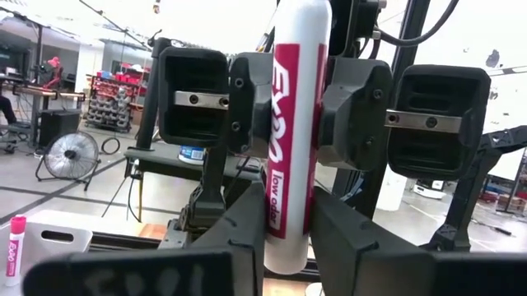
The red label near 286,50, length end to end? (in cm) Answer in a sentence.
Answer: Based on the photo, the length of the red label near 286,50 is estimated at 6.5 cm.
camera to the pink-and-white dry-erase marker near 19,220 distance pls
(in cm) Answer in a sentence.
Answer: The pink-and-white dry-erase marker near 19,220 is at a depth of 41.6 cm.
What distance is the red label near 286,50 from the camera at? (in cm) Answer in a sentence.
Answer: The z-distance from the camera to the red label near 286,50 is 8.3 cm.
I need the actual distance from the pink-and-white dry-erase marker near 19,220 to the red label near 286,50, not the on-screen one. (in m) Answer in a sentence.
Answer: Between the pink-and-white dry-erase marker near 19,220 and the red label near 286,50, the distance is 0.536 m.
